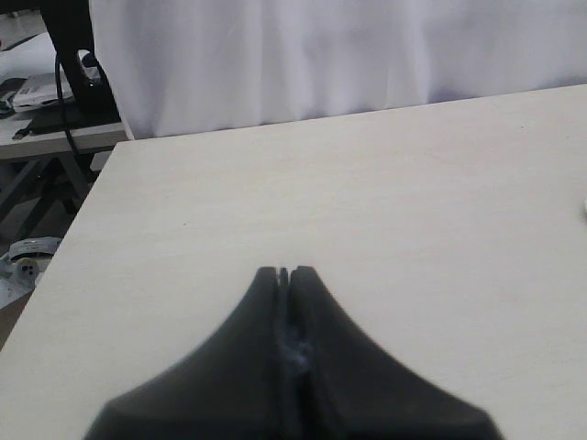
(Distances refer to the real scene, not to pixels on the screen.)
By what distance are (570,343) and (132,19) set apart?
0.604 meters

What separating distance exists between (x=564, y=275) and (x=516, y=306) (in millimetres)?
56

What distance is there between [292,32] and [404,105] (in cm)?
20.1

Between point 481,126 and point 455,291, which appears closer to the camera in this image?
point 455,291

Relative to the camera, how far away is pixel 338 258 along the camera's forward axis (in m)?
0.414

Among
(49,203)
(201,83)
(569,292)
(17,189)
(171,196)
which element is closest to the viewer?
(569,292)

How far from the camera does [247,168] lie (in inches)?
22.88

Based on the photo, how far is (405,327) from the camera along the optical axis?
1.120 feet

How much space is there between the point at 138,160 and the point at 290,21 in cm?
28.3

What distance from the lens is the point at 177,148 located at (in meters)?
0.658

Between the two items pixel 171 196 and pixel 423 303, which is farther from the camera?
pixel 171 196

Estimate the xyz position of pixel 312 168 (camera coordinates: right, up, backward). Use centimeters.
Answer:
(2.6, 3.9, -56.1)

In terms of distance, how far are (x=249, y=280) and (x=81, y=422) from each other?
6.36 inches

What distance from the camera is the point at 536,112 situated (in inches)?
24.51

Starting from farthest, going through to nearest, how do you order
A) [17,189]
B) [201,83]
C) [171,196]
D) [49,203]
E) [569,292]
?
[49,203] > [17,189] > [201,83] > [171,196] > [569,292]

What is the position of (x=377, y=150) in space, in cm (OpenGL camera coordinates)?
(11.0, 6.3, -57.8)

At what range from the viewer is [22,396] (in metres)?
0.327

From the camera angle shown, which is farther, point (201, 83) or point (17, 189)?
point (17, 189)

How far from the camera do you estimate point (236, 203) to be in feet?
1.678

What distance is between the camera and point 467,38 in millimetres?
640

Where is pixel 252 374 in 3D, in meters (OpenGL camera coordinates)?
(-0.006, -0.025, -0.066)

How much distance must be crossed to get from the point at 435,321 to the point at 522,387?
70mm

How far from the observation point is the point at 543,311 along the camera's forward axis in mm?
340
